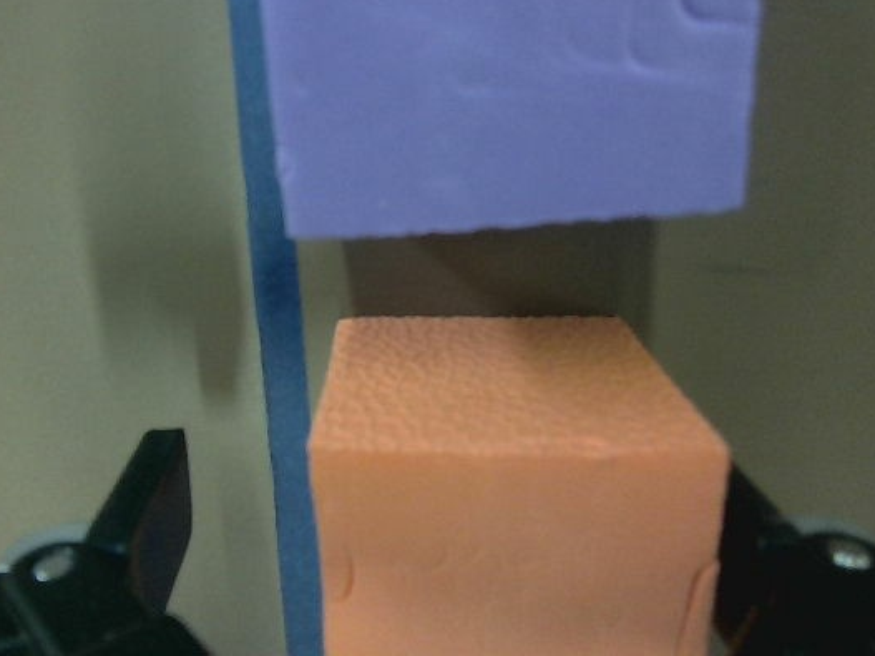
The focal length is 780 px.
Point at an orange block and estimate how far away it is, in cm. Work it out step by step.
Position in the image: (520, 482)
Edge pixels: (312, 486), (724, 486)
Apparent size = 724 - 312 = 412 px
Physical size ≈ 5.8 cm
Distance from the camera = focal length * physical size / apparent size = 780 * 5.8 / 412 = 11.0 cm
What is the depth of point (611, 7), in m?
0.086
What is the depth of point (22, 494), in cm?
17.4
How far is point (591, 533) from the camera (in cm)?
11.0
